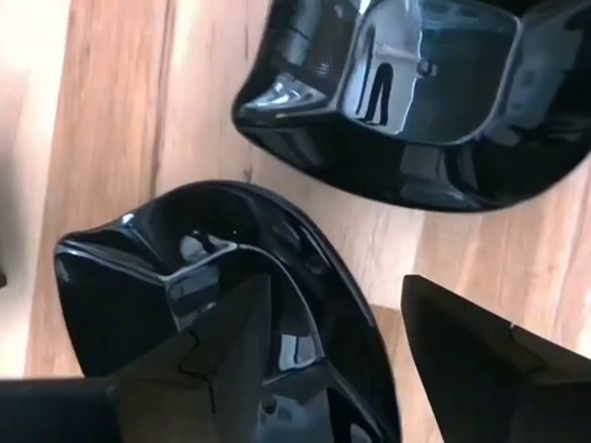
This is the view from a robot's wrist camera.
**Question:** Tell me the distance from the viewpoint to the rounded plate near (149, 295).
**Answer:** 12.3 cm

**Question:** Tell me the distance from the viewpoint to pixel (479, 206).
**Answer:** 11.0 cm

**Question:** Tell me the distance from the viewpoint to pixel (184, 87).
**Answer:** 13.8 cm

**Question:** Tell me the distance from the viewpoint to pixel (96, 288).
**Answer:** 12.4 cm

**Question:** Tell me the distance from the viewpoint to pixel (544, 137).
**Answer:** 10.4 cm

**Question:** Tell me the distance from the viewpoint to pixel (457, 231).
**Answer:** 12.6 cm

